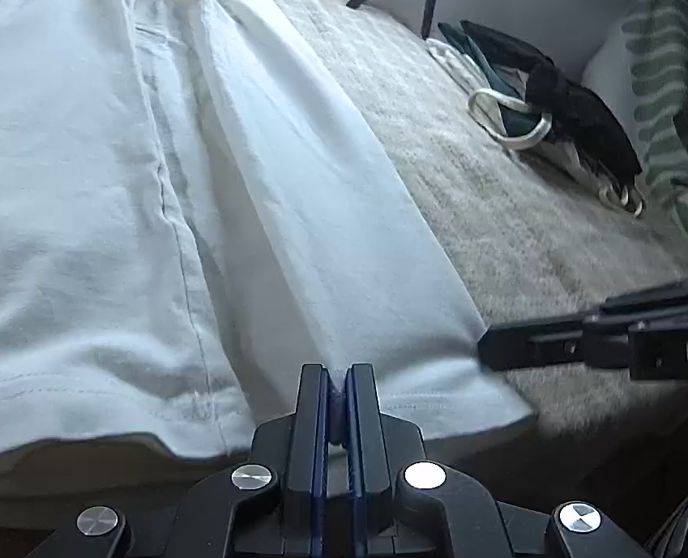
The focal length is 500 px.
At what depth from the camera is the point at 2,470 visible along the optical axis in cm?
8.4

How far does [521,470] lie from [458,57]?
1.583 ft

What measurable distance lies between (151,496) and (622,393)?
0.253m

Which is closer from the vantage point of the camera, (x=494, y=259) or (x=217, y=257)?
(x=217, y=257)

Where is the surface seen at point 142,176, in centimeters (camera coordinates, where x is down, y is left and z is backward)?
(-3.8, 7.7, -17.7)

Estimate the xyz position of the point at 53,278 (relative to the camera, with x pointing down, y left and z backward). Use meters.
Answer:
(0.001, 0.085, -0.129)

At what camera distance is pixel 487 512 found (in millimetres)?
70

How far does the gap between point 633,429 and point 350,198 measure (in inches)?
8.39

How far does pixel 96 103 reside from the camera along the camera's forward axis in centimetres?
19.4

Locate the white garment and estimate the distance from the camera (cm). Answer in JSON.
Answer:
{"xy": [152, 215], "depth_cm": 16.6}

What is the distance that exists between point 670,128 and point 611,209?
44.0cm

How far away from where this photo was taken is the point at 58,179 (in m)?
0.155

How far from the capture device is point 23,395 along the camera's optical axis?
0.308 ft

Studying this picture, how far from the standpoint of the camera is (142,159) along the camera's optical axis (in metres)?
0.183

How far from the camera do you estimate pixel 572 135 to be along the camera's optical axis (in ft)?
1.522

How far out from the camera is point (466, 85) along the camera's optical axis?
513mm

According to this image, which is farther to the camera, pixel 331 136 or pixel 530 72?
pixel 530 72

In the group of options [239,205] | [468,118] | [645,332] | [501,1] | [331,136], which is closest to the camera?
[645,332]
